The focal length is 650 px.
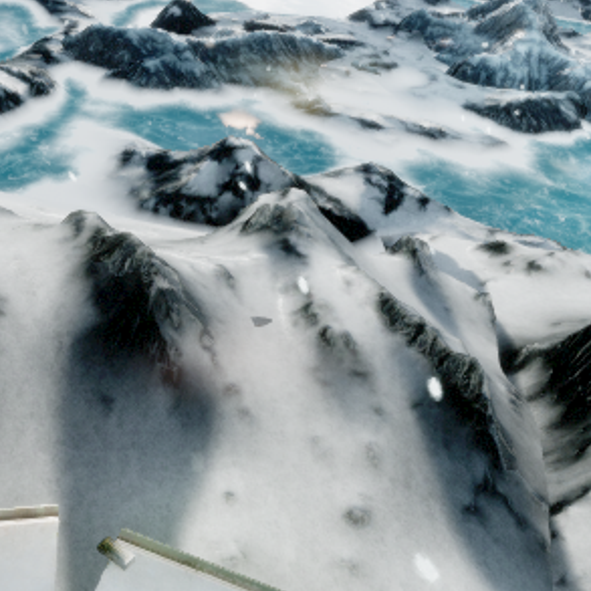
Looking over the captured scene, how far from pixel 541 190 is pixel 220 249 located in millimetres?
5380

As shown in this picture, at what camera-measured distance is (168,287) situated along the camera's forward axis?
115 inches

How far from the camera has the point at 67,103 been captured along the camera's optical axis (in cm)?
733

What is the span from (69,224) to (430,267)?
2253 millimetres

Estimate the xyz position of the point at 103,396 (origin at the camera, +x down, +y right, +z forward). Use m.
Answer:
(0.38, -0.77, 2.66)

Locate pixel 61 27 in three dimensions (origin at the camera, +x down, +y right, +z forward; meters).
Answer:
(-4.05, -3.52, 9.12)

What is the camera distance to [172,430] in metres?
2.65

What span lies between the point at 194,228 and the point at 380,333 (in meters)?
2.57

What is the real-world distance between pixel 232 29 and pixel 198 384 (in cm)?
770

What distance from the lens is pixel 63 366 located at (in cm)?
269

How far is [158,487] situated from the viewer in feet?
8.08

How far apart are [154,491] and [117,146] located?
183 inches

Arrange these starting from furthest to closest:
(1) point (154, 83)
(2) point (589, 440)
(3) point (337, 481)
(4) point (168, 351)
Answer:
(1) point (154, 83)
(2) point (589, 440)
(4) point (168, 351)
(3) point (337, 481)

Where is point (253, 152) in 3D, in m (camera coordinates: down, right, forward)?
(-1.28, -0.38, 5.51)

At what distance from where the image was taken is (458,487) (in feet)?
8.95

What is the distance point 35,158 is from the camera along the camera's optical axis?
6212 mm

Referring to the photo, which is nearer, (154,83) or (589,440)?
(589,440)

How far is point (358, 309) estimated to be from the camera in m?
3.30

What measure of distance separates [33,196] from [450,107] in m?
6.11

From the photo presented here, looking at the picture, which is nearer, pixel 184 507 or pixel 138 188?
pixel 184 507

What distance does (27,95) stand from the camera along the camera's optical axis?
6.76 m

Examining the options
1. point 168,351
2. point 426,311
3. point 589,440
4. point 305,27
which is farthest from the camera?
point 305,27

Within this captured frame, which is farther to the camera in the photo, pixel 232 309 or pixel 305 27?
pixel 305 27
